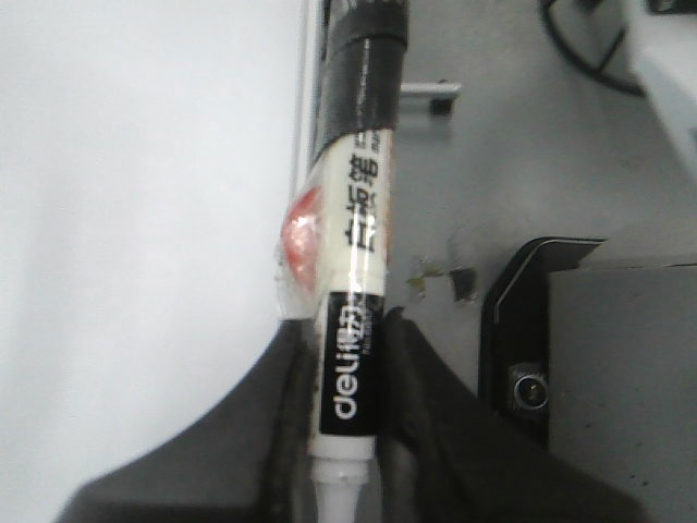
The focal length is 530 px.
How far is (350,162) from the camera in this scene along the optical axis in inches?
4.70

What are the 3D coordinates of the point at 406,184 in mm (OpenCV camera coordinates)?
(124, -114, 1154)

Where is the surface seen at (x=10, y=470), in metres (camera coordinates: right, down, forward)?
(-0.164, 0.113, 0.260)

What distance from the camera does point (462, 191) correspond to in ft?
3.733

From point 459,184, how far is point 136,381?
36.48 inches

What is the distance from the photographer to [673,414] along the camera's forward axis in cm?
53.7

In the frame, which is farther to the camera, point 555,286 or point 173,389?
point 555,286

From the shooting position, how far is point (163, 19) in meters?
0.345

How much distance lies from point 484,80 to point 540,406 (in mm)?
727

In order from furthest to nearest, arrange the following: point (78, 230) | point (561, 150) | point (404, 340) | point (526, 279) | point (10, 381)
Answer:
point (561, 150) > point (526, 279) > point (78, 230) > point (10, 381) > point (404, 340)

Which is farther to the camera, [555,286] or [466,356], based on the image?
[466,356]

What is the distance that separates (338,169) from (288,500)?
6.9 centimetres

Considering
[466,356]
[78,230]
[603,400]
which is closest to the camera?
[78,230]

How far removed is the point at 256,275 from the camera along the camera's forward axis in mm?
385

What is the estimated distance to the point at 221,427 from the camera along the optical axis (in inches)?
3.01

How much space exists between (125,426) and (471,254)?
87.9 centimetres

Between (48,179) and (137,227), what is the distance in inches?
2.13

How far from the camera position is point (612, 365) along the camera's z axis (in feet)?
2.120

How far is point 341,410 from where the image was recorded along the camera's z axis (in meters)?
0.108

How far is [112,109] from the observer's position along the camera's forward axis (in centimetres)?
31.2

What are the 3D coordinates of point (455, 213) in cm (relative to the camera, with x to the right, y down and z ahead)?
(22.4, -5.1, 112.5)

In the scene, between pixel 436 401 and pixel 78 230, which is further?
pixel 78 230

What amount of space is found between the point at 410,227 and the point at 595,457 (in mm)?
578
